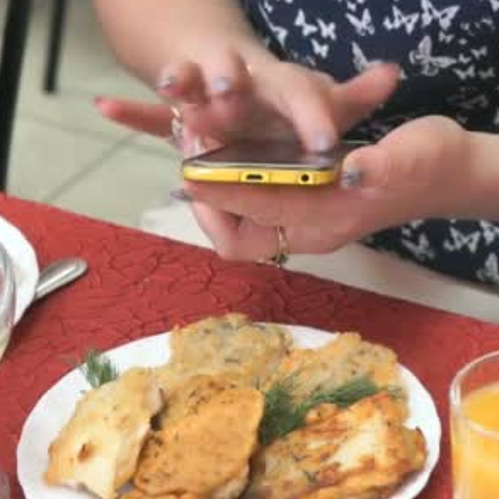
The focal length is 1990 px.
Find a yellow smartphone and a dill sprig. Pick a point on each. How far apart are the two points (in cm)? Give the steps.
Yellow smartphone: pixel (268, 164), depth ≈ 100.2 cm
Dill sprig: pixel (297, 411), depth ≈ 97.1 cm
Offset in the image plane ≈ 12.3 cm
Depth offset = 100.2 - 97.1 = 3.1 cm
Total distance = √(offset in the image plane² + depth offset²) = √(12.3² + 3.1²) = 12.7 cm
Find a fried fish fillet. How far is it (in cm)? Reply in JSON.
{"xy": [334, 464], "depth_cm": 93.5}
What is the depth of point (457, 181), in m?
1.093
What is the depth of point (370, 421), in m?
0.951
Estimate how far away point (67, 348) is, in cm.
105.9
